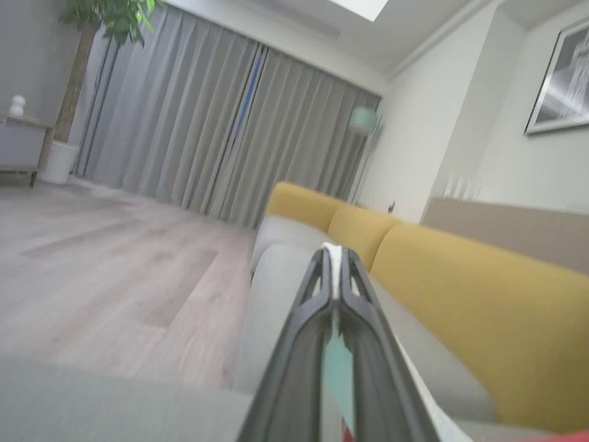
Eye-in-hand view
### Give me the range from the camera to the spot at pixel 384,224. I need it in feet. Reply in plain English.
Somewhere near 5.7 feet.

### Can you estimate how far the spot at pixel 580,27 is from the spot at pixel 191,131 (feet)? Reply in plain English.
11.2 feet

### Looking at this photo, is the spot at pixel 226,172 farther from the camera than the spot at pixel 10,374? (yes/no)
yes

### The spot at pixel 580,27 and the spot at pixel 191,131: which of them is farther from the lens? Reply in plain English.
Farther: the spot at pixel 191,131

